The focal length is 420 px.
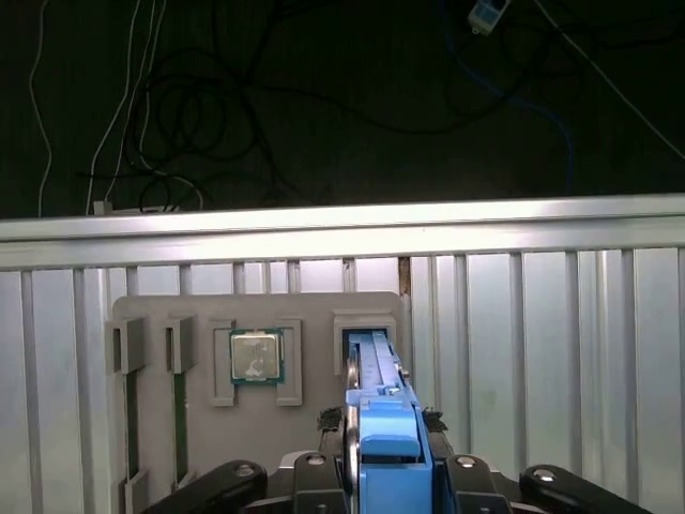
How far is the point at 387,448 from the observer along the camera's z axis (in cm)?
12.3

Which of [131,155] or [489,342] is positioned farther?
[131,155]

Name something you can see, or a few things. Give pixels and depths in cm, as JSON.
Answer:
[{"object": "square processor chip", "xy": [256, 357], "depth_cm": 28.6}, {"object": "disk", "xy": [369, 369], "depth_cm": 18.3}, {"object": "grey holder plate", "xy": [310, 311], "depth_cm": 29.6}]

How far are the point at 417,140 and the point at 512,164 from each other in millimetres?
259

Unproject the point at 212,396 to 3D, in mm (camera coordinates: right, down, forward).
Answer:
(-90, 93, 291)

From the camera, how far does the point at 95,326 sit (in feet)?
1.013

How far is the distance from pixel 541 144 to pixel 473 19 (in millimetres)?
371

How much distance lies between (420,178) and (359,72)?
326 millimetres

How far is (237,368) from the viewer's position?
287mm

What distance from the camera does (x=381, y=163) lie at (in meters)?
1.127

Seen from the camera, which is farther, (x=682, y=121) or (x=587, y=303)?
(x=682, y=121)

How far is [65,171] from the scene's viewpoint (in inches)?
45.79

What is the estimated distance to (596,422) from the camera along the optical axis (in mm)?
302

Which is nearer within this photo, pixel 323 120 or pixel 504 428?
pixel 504 428

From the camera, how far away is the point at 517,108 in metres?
1.119

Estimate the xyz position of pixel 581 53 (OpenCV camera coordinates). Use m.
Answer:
(0.636, -0.556, 1.112)

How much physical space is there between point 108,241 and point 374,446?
0.267 meters

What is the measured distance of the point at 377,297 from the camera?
11.70 inches
